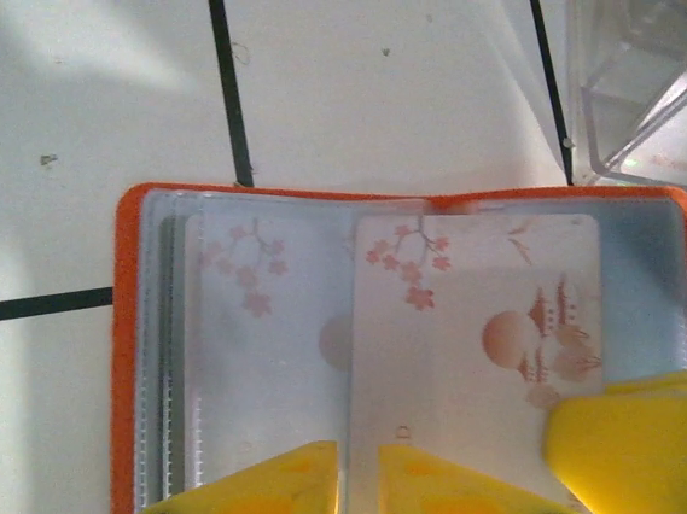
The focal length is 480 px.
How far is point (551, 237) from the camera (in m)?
0.108
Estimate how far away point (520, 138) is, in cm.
14.3
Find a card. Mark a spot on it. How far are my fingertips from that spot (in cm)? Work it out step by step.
Where the fingertips would meet: pixel (356, 466), depth ≈ 9.4 cm
Card: pixel (478, 307), depth ≈ 10.3 cm
Forward = object depth - fingertip depth = 10.3 - 9.4 = 0.9 cm
Right of the fingertips ≈ 2.6 cm
Down from the fingertips ≈ -3.1 cm
Total distance = sqrt(forward^2 + right^2 + down^2) = sqrt(0.9^2 + 2.6^2 + (-3.1)^2) = 4.1 cm
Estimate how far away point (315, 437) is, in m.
0.100
